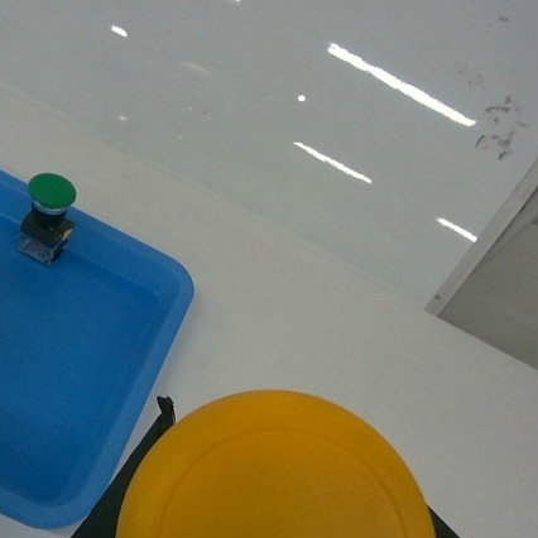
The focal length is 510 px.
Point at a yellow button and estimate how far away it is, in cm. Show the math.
Pixel: (279, 504)
Edge pixels: (124, 498), (423, 498)
Size in pixels = 423 − 124 = 299 px
Physical size ≈ 3.9 cm
Distance from the camera = focal length × physical size / size in pixels = 510 × 3.9 / 299 = 6.7 cm
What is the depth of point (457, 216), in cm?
59.5
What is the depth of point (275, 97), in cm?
56.1
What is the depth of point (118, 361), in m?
0.418
